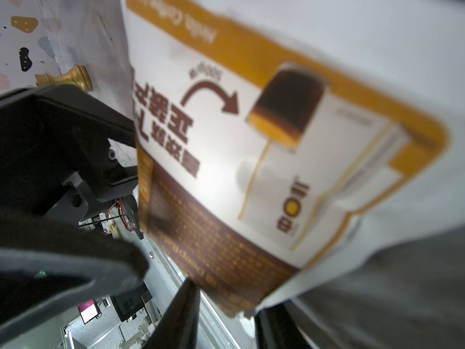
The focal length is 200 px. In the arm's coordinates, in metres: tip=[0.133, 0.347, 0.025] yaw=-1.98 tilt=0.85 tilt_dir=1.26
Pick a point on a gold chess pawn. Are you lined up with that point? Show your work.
Gold chess pawn: at (77, 76)
Where the gripper would land if it went straight down: (245, 269)
Offset right in the picture: about -0.250 m
Offset up in the picture: about 0.066 m
Picture right, in the arm's axes = (cos(yaw), sin(yaw)) = (cos(-1.98), sin(-1.98)) = (-0.398, -0.917)
Picture up, in the arm's axes = (-sin(yaw), cos(yaw)) = (0.917, -0.398)
Move = offset right * picture right + offset up * picture up = -0.250 * (-0.398, -0.917) + 0.066 * (0.917, -0.398) = (0.160, 0.203) m
New position = tip + move = (0.133, 0.347) + (0.160, 0.203) = (0.293, 0.550) m
Distance to move = sqrt(0.160^2 + 0.203^2) = 0.258 m
Lined up (within 0.02 m)? 0.258 >= 0.02, so no
